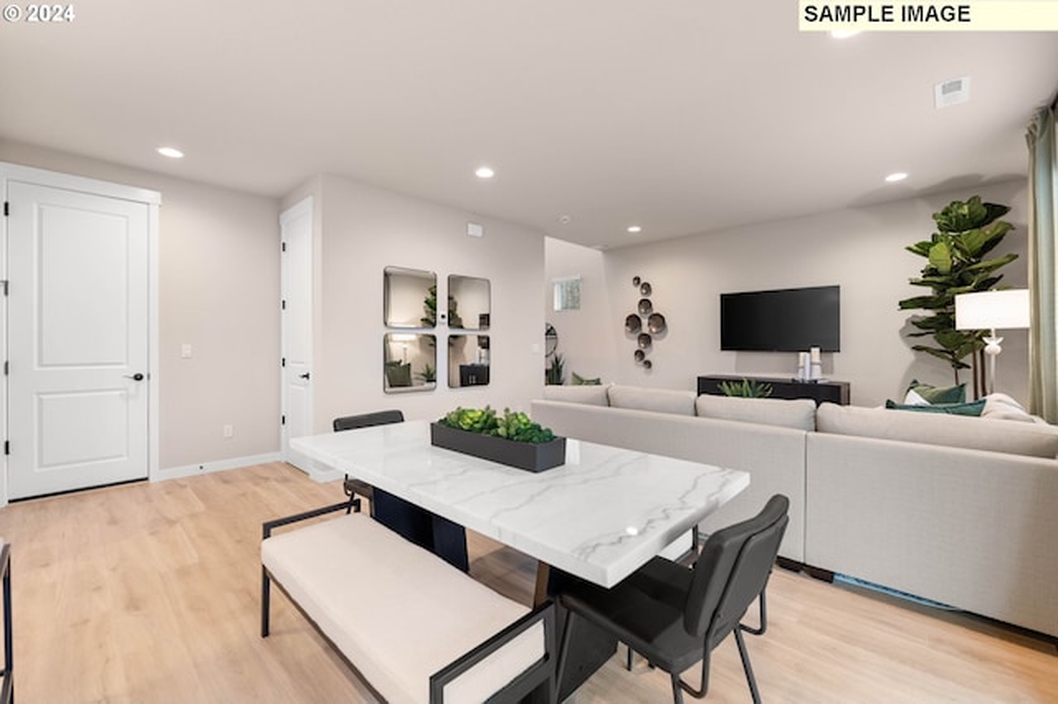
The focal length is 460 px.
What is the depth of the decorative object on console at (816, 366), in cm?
487.5
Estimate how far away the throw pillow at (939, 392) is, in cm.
300.6
